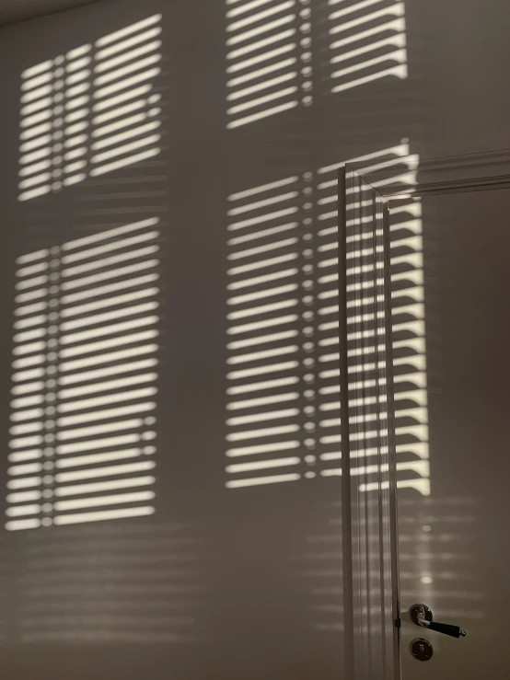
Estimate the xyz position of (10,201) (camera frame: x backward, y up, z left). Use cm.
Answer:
(-208, 45, 79)

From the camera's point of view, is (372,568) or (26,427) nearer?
(372,568)

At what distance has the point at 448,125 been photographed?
5.26 ft

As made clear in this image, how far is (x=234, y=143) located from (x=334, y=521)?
1.07 meters

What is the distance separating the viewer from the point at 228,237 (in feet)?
5.89

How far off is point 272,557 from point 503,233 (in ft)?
3.24

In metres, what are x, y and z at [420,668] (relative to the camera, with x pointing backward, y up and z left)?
(-1.49, -0.76, -0.38)

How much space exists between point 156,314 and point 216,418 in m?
0.35

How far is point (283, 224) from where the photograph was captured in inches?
68.6

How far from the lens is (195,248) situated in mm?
1826

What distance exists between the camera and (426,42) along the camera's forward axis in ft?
5.43

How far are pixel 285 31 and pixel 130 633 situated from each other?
5.69ft

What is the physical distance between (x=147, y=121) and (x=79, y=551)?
1.28 metres

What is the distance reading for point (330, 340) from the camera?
5.44 ft

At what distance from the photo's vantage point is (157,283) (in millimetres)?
1854

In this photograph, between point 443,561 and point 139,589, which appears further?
point 139,589

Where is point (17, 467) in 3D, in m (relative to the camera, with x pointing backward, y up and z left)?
(-1.97, -0.39, 0.73)

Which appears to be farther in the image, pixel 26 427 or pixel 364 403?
pixel 26 427

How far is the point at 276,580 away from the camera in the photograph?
1.63 meters

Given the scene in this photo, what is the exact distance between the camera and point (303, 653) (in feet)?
5.23

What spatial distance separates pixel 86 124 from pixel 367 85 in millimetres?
886
